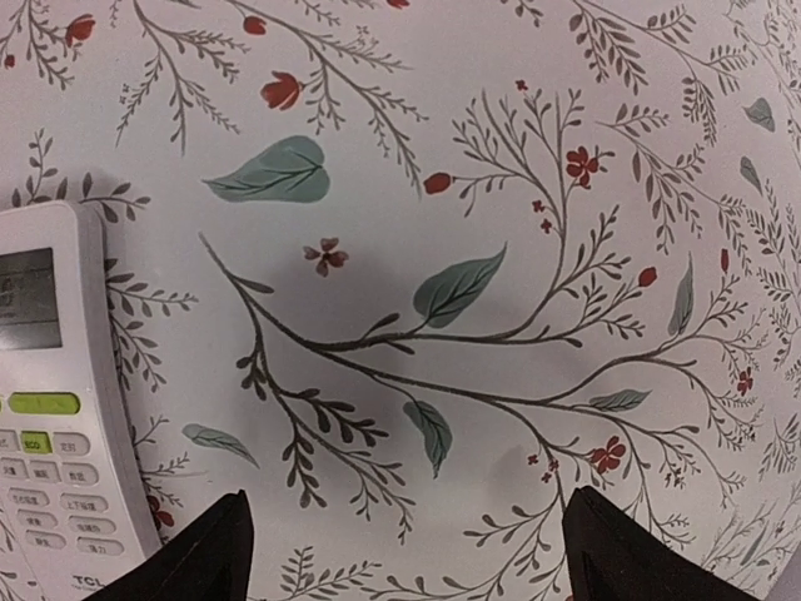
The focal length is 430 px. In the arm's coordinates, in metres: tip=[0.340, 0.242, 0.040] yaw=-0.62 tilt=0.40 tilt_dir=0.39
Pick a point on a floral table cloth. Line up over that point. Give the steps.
Floral table cloth: at (454, 262)
Going straight down, the gripper lands at: (383, 462)
Gap right in the picture ≈ 0.022 m
Gap up in the picture ≈ 0.060 m
Picture right, in the arm's axes = (cos(yaw), sin(yaw)) = (cos(-0.62), sin(-0.62)) = (0.814, -0.581)
Picture up, in the arm's axes = (-sin(yaw), cos(yaw)) = (0.581, 0.814)
Move = gap right × picture right + gap up × picture up = 0.022 × (0.814, -0.581) + 0.060 × (0.581, 0.814) = (0.053, 0.036) m
Goal = tip + move = (0.340, 0.242) + (0.053, 0.036) = (0.393, 0.278) m
Distance to move = √(0.053² + 0.036²) = 0.064 m
Already lined up (within 0.02 m)? 0.064 ≥ 0.02, so no
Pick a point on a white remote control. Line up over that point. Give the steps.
White remote control: at (79, 516)
Going straight down, the gripper lands at: (383, 462)
Gap right in the picture ≈ -0.097 m
Gap up in the picture ≈ -0.010 m
Picture right, in the arm's axes = (cos(yaw), sin(yaw)) = (cos(-0.62), sin(-0.62)) = (0.814, -0.581)
Picture up, in the arm's axes = (-sin(yaw), cos(yaw)) = (0.581, 0.814)
Move = gap right × picture right + gap up × picture up = -0.097 × (0.814, -0.581) + (-0.010) × (0.581, 0.814) = (-0.085, 0.048) m
Goal = tip + move = (0.340, 0.242) + (-0.085, 0.048) = (0.255, 0.290) m
Distance to move = √((-0.085)² + 0.048²) = 0.098 m
Already lined up (within 0.02 m)? 0.098 ≥ 0.02, so no
